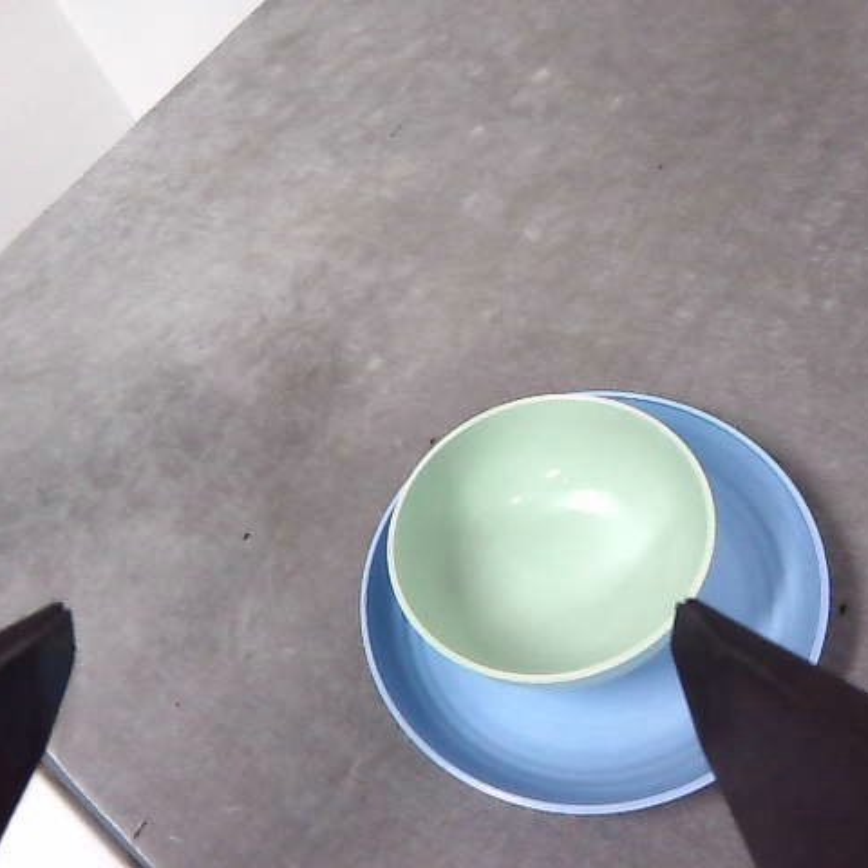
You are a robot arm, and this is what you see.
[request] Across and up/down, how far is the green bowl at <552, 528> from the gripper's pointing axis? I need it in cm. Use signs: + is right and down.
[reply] (8.7, 11.6)
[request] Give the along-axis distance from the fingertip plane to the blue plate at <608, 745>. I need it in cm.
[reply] 15.9
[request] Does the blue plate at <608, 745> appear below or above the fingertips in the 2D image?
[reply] below
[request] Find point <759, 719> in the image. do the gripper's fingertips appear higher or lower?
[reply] higher
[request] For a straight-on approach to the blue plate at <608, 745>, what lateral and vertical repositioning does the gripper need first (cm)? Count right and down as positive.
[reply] (9.5, 16.7)
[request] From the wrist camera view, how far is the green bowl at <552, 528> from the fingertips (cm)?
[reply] 28.9
